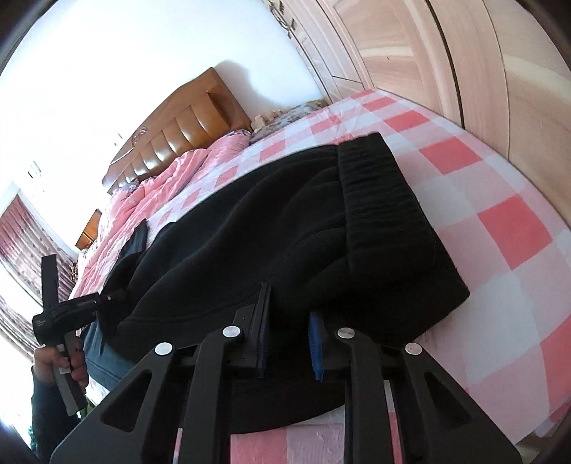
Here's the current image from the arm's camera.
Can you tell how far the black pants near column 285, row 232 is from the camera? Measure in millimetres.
177 mm
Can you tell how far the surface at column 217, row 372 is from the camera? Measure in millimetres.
55 mm
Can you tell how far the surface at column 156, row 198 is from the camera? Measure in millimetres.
1050 mm
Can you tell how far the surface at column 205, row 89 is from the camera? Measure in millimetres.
1330 mm
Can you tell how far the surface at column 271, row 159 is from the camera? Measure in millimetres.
373 mm
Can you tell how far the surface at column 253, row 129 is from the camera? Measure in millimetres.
1589 mm
